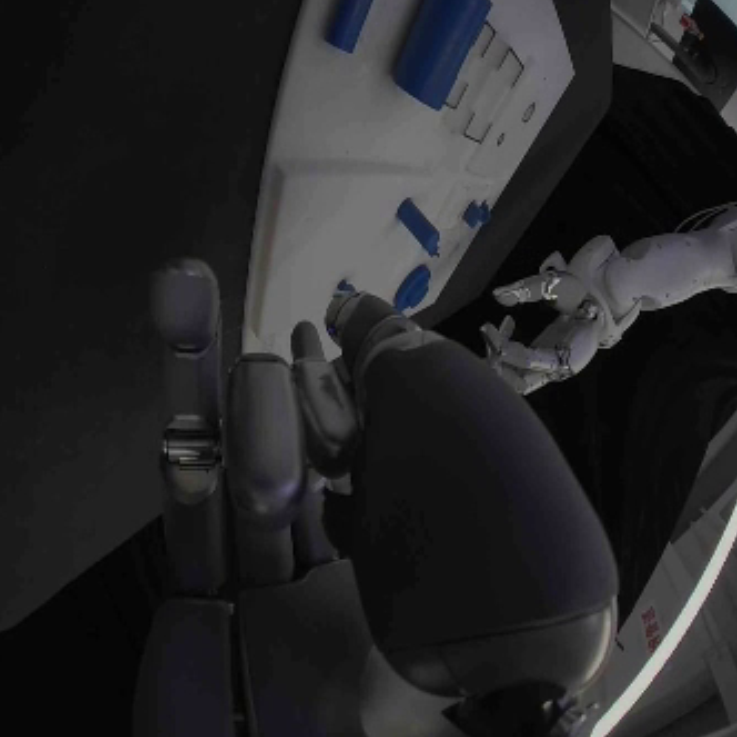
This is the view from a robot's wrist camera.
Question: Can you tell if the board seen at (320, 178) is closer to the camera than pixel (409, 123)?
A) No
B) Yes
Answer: B

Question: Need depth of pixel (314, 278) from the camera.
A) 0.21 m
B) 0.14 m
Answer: A

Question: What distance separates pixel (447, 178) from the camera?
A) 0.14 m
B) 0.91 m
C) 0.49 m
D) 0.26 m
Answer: D

